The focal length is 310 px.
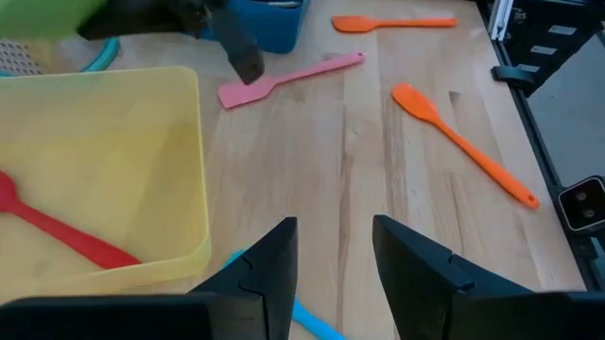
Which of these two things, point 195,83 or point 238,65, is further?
point 195,83

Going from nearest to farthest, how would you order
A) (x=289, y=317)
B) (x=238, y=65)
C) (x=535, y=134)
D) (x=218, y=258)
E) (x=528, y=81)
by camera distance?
(x=289, y=317) < (x=238, y=65) < (x=218, y=258) < (x=535, y=134) < (x=528, y=81)

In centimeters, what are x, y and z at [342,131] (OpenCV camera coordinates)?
(4.3, -4.7, 34.9)

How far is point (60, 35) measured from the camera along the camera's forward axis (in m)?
0.21

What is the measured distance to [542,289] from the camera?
27.3 centimetres

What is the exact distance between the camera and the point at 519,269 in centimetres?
28.1

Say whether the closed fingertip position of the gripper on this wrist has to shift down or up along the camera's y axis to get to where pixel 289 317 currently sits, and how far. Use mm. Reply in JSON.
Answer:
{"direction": "down", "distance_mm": 21}

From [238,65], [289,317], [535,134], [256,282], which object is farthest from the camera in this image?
[535,134]

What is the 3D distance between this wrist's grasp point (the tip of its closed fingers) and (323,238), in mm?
174

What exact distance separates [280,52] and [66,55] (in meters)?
0.24

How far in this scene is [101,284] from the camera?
0.23 m

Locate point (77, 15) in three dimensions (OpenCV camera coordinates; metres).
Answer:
(-0.153, -0.106, 0.203)

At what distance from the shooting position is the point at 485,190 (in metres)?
0.33

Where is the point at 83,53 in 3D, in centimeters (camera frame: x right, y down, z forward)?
(-25.5, -13.8, 34.8)

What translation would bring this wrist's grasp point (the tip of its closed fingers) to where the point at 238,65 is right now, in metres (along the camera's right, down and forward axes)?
(-0.053, -0.089, 0.089)

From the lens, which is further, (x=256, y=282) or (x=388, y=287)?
(x=388, y=287)

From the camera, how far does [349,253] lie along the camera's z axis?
0.27m

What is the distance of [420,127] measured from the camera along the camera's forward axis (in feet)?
1.20

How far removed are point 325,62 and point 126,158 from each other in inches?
10.43

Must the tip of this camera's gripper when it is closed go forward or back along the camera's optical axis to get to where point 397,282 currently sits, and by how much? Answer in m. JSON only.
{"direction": "back", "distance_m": 0.025}

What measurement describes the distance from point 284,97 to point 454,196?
220mm

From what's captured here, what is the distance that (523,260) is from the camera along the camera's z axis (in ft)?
0.94

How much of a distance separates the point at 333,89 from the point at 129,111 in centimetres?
22.9

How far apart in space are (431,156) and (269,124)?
185 millimetres

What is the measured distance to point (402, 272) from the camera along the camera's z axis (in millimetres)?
81

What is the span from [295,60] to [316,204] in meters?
0.21

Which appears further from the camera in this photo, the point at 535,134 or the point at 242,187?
the point at 535,134
